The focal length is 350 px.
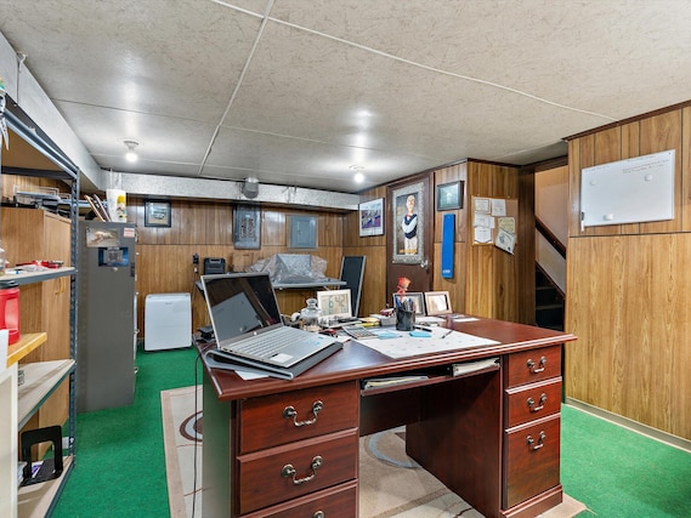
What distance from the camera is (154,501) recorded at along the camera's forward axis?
177 cm

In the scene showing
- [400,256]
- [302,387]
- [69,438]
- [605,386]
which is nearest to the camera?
[302,387]

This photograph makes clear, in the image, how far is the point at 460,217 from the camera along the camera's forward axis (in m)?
3.80

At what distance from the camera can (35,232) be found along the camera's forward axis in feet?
6.99

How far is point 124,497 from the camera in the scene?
180cm

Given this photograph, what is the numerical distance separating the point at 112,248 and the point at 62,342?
2.57ft

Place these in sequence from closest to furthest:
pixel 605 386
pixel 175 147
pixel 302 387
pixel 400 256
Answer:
1. pixel 302 387
2. pixel 605 386
3. pixel 175 147
4. pixel 400 256

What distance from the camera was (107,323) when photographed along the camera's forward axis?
9.36ft

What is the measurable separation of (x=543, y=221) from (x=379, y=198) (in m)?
2.24

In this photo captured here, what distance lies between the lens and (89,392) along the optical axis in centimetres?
279

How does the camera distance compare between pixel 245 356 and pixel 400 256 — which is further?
pixel 400 256

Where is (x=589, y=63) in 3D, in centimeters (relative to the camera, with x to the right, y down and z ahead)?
(128, -103, 187)

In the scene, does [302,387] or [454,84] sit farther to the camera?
[454,84]

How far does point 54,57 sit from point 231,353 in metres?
1.85

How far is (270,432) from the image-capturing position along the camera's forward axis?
3.74 feet

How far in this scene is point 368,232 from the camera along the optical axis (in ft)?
17.8

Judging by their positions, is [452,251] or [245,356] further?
[452,251]

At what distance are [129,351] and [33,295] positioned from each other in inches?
37.2

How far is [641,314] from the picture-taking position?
260cm

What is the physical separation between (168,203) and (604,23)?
16.4ft

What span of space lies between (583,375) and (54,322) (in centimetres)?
407

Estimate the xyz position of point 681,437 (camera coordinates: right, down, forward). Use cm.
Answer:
(225, 120, 240)

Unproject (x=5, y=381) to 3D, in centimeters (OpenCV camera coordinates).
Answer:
(-123, 44, 125)
